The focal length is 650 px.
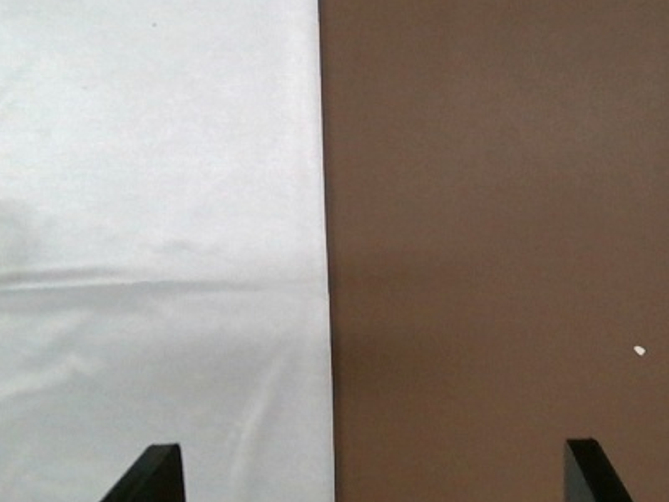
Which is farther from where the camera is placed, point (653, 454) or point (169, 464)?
point (653, 454)

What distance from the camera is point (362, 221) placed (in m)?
0.612

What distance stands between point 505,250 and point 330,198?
17.2 centimetres

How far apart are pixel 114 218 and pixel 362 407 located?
30.0cm

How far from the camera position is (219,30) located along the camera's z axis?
616 millimetres

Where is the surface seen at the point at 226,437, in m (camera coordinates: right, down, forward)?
(-0.103, 0.181, 0.659)

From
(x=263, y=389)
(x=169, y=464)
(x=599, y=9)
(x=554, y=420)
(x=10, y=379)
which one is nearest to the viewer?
(x=169, y=464)

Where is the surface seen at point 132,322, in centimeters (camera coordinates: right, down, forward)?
(-19.3, 6.8, 66.3)

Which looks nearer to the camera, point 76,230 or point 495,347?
point 495,347

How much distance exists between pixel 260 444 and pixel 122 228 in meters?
0.248

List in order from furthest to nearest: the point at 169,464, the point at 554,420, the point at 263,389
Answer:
the point at 263,389 → the point at 554,420 → the point at 169,464

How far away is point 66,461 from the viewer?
2.264ft

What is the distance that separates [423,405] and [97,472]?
332mm

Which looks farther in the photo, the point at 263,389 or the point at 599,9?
the point at 263,389

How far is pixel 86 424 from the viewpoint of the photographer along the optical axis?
68.2cm

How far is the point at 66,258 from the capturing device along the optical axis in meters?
0.667

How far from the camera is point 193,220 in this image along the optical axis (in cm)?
64.1

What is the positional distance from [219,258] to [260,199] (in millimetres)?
69

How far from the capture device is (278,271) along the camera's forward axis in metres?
0.631

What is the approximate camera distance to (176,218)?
2.111 ft

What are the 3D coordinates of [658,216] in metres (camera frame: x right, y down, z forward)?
(0.297, -0.031, 0.562)

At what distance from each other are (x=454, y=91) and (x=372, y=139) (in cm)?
8.8

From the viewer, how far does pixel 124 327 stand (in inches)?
26.17
